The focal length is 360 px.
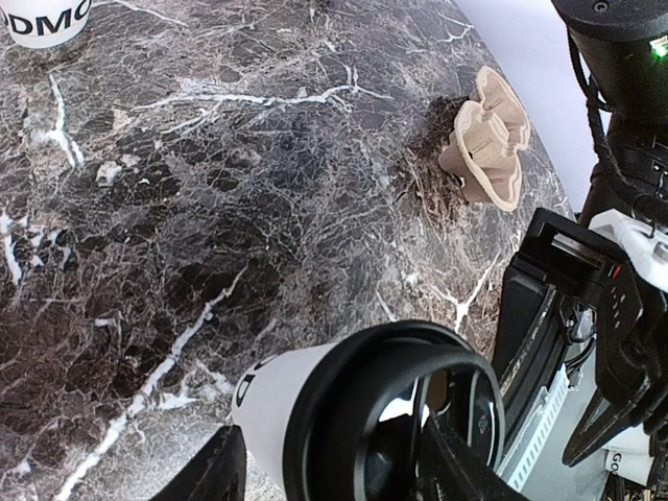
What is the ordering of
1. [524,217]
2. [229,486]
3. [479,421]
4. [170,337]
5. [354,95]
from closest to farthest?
[229,486] < [479,421] < [170,337] < [354,95] < [524,217]

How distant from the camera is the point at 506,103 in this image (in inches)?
15.63

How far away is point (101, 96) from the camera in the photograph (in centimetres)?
17.6

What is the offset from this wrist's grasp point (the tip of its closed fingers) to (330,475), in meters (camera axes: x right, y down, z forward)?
(-0.001, 0.004, -0.011)

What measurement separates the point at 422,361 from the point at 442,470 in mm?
34

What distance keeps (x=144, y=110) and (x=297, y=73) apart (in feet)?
0.416

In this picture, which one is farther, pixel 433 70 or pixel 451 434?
pixel 433 70

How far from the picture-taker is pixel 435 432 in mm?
81

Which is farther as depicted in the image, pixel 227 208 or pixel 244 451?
pixel 227 208

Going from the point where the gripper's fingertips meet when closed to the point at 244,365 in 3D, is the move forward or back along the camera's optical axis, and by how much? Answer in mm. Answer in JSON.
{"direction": "forward", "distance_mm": 100}

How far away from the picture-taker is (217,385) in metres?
0.182

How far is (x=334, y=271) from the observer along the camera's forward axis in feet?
0.784

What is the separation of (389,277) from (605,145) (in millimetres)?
174

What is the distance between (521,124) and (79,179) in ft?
1.515

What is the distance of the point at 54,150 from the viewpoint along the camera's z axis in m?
0.157

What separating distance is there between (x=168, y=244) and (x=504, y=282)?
0.170 meters

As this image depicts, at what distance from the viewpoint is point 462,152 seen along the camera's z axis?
0.924ft

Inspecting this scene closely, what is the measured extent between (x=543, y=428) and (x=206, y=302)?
41.3 cm

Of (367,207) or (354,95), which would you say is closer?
(367,207)

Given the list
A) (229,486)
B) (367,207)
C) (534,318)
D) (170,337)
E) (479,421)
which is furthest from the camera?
(367,207)

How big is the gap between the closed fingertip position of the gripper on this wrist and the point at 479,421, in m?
0.055

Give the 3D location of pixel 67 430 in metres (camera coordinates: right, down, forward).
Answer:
(-0.130, 0.090, 0.133)

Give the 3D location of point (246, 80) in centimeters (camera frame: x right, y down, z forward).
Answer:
(-5.7, -12.3, 23.5)

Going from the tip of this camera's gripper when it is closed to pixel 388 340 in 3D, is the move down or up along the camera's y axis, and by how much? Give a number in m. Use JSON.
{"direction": "up", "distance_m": 0.025}

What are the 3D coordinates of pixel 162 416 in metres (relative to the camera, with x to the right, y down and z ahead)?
(-0.086, 0.087, 0.162)

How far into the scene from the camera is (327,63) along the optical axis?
28.2 cm

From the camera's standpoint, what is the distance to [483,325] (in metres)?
0.315
